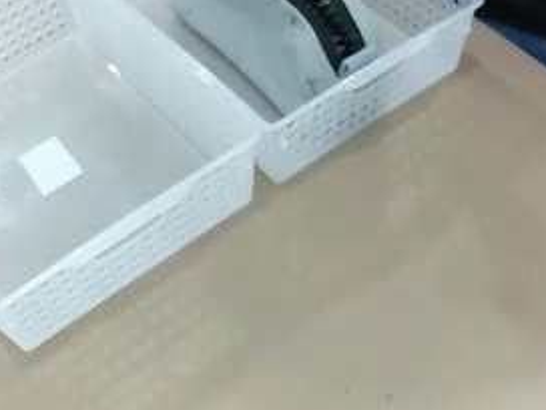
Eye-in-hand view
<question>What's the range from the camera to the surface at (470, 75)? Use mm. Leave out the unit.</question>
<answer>593</answer>
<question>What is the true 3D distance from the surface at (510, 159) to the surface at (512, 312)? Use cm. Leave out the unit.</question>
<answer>12.9</answer>
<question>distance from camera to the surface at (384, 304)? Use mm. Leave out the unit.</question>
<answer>485</answer>
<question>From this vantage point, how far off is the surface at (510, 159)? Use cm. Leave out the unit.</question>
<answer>53.7</answer>
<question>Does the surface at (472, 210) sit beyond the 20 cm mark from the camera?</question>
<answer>yes</answer>
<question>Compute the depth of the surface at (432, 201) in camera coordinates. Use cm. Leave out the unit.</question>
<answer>52.3</answer>
